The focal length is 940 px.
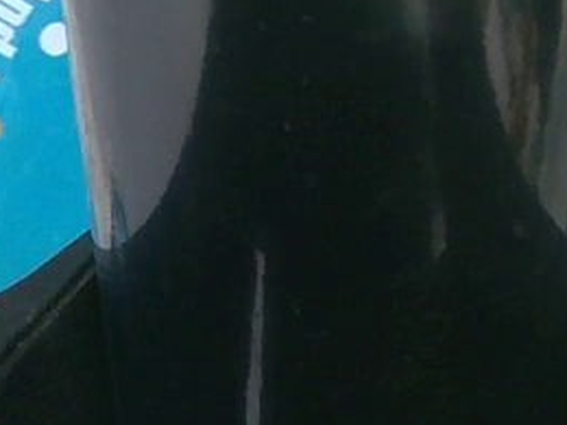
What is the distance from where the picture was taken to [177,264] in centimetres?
9.3

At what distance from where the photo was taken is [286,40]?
78 millimetres

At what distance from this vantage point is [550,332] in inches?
3.84

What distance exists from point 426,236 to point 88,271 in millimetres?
49

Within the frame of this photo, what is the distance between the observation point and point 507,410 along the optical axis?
0.321 feet

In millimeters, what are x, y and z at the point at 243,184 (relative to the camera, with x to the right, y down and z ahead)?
(-3, -3, 86)

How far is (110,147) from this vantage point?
9.5 centimetres

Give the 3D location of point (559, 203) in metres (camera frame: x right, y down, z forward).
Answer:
(0.027, -0.001, 0.091)

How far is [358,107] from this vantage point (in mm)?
80

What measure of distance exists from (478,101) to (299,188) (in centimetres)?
1.8

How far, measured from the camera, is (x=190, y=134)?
0.086 m

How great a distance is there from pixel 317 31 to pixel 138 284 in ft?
0.118

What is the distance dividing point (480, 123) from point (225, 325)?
0.031m

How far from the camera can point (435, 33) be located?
0.255 ft

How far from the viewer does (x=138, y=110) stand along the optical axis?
3.50 inches

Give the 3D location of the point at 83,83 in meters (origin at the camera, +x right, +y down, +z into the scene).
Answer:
(-0.020, -0.013, 0.096)

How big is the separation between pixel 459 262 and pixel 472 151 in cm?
1.1

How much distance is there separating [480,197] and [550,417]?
31mm
